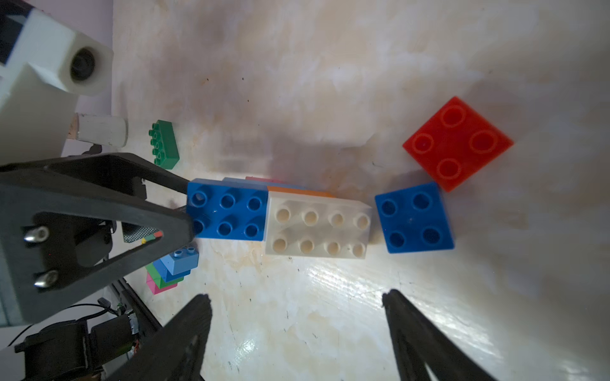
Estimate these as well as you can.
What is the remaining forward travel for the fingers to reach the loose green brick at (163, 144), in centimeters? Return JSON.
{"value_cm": 25.1}
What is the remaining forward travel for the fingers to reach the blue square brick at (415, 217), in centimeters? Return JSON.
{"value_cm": 3.6}
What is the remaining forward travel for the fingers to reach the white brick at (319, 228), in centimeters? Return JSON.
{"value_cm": 4.1}
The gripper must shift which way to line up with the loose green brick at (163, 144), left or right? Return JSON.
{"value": "left"}
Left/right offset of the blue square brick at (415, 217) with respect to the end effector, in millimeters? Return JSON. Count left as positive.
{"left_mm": -64}
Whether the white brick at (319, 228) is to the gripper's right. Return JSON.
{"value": true}
